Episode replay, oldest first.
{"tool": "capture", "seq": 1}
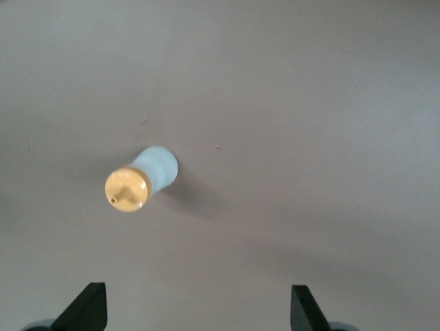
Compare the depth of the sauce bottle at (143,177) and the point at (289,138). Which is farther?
the point at (289,138)
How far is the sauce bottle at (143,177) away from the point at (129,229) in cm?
21.8 cm
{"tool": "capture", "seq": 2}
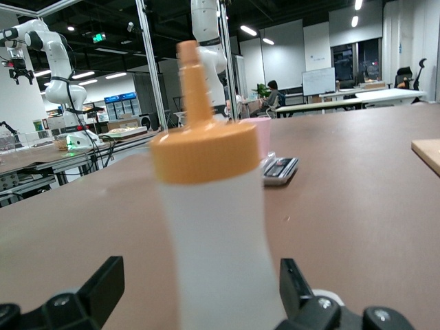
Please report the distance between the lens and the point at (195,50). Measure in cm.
10.8 cm
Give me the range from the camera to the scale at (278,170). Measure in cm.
52.8 cm
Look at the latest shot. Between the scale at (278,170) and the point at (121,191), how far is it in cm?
35.6 cm
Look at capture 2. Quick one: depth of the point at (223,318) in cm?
12.3 cm
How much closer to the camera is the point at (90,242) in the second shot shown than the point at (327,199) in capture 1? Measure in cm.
14.7 cm
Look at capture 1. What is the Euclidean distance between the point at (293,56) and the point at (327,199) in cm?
23.9 cm
